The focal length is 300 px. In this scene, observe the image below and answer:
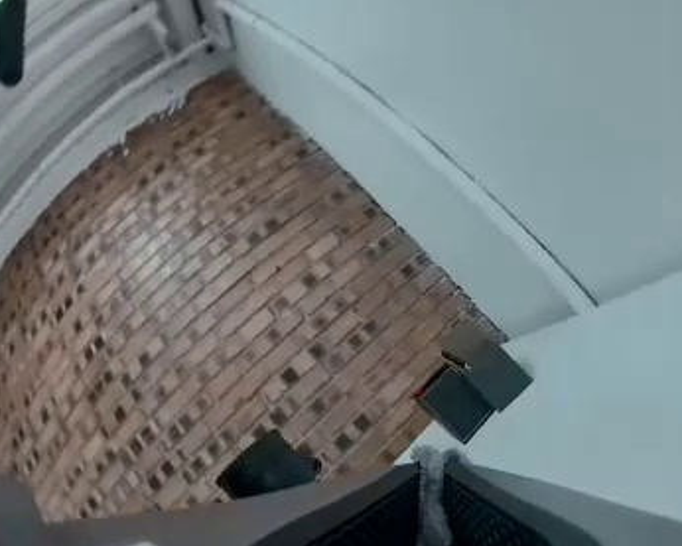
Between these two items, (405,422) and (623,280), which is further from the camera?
(405,422)

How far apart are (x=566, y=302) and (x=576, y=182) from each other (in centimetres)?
26.4

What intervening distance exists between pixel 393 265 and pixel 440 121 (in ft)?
1.540

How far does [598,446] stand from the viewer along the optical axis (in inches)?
6.41

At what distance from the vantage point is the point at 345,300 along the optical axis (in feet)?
2.884

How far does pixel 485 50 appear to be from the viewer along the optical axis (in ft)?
1.137

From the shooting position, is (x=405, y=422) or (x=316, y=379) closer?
(x=405, y=422)

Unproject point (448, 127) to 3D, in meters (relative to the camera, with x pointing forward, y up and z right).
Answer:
(0.511, 0.278, 0.183)

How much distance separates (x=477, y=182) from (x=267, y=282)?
0.650 metres

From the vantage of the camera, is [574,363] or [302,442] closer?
[574,363]

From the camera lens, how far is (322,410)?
77.4cm

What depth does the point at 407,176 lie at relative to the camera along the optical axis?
728mm

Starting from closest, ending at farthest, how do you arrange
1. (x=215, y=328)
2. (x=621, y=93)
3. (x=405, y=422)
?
(x=621, y=93)
(x=405, y=422)
(x=215, y=328)

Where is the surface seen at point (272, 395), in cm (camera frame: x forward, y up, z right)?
(80.3, -32.8, -20.0)

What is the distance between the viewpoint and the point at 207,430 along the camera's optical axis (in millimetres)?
783

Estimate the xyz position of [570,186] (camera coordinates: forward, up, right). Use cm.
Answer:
(34.9, 14.4, 32.5)

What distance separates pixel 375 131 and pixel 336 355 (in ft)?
1.961

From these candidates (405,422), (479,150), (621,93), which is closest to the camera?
(621,93)

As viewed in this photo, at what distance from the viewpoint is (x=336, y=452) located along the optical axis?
730 millimetres

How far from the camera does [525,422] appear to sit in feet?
0.993

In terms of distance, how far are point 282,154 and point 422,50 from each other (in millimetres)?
722

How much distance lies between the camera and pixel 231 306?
90.4 centimetres

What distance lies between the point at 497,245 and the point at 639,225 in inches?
12.33
